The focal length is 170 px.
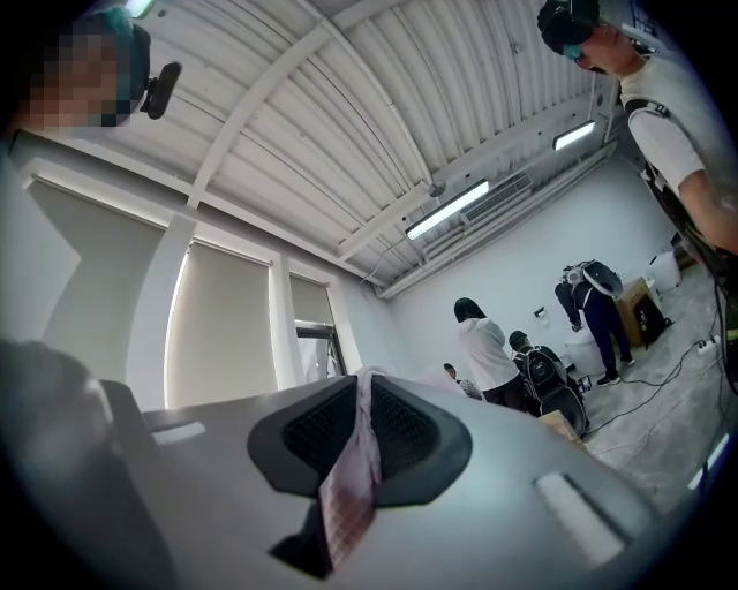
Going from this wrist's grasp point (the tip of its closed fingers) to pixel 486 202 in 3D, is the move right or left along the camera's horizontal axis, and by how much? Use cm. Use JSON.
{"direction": "right", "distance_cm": 172.7}

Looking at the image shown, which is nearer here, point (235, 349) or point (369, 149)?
point (235, 349)

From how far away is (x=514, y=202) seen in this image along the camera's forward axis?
2.110 meters

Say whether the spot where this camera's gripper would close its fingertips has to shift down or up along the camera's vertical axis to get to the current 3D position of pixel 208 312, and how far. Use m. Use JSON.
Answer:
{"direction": "down", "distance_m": 0.100}

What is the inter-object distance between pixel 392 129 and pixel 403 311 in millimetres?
2844

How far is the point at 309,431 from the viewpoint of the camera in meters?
0.064

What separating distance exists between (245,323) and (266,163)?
135.1 cm

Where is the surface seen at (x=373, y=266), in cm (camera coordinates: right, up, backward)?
(7.5, 43.3, -300.8)

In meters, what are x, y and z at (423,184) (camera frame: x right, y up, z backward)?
(0.629, 1.222, -1.771)

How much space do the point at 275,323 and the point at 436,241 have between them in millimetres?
2662

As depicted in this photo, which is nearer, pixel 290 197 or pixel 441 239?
pixel 290 197

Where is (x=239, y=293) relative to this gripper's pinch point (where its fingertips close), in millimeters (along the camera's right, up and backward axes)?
(-1092, 40, -1184)

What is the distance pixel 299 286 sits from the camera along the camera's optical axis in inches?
77.92

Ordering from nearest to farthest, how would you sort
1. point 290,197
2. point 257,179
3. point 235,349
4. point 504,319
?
point 235,349, point 257,179, point 290,197, point 504,319

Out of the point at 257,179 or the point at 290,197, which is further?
the point at 290,197

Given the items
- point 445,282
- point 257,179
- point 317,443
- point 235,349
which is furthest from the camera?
point 445,282

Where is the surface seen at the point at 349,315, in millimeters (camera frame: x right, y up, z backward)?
(-234, -294, -2163)

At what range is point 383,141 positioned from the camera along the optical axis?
4.277 feet

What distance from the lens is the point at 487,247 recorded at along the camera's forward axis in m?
2.716

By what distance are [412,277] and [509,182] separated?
2177mm

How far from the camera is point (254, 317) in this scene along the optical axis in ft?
4.305

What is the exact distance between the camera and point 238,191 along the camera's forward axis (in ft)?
4.101

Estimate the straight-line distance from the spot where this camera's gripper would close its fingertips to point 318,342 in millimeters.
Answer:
2083

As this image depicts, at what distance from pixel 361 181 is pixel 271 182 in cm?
87.7

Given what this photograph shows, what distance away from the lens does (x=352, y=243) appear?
86.19 inches

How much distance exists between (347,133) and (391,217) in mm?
1005

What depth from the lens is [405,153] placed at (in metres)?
1.468
